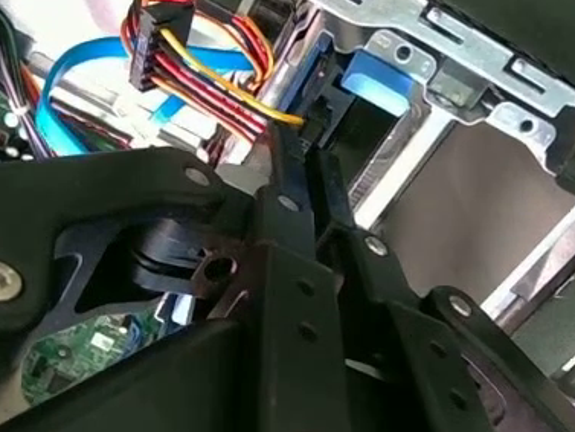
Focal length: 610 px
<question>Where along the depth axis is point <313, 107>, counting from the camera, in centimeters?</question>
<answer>16 cm.</answer>
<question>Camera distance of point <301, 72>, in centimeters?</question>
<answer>16 cm.</answer>
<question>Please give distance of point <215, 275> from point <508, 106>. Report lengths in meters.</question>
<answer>0.08 m.</answer>
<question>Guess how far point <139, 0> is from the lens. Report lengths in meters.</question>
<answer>0.16 m.</answer>
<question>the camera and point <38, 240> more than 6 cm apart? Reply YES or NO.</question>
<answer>YES.</answer>
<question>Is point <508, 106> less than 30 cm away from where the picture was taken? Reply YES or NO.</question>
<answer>YES.</answer>
